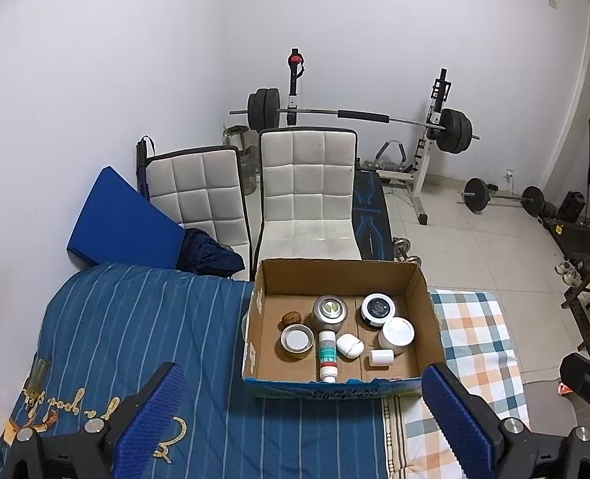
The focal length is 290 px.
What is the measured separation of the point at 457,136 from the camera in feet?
5.060

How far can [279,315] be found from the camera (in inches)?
22.97

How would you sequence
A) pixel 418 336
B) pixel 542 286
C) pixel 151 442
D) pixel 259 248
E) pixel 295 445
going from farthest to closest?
1. pixel 542 286
2. pixel 259 248
3. pixel 418 336
4. pixel 295 445
5. pixel 151 442

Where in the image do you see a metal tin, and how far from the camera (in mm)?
[329,310], 544 mm

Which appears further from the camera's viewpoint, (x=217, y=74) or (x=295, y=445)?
(x=217, y=74)

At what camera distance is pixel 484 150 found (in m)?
1.991

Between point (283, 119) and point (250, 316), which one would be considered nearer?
point (250, 316)

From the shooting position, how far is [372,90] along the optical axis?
1823 mm

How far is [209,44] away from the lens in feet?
4.553

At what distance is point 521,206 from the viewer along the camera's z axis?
220.5cm

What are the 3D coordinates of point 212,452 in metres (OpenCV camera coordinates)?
(-0.144, 0.351, 0.373)

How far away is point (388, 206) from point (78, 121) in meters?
1.936

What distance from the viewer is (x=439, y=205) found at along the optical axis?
6.834ft

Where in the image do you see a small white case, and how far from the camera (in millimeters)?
[350, 347], 517 millimeters

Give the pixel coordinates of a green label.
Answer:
(327, 354)

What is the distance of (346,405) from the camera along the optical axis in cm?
44.3

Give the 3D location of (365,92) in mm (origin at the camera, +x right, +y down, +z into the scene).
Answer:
(490, -1068, 1836)

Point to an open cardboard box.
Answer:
(343,272)

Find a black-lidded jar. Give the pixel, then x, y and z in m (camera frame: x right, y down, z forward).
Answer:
(377, 309), at (0.169, 0.141, 0.564)

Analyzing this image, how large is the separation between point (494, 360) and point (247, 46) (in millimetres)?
2139

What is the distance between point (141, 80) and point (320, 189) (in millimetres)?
851

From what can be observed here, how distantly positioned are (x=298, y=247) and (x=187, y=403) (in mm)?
798

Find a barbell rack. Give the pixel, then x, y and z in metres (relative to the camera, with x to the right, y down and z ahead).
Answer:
[432,123], at (0.902, -0.802, 1.669)
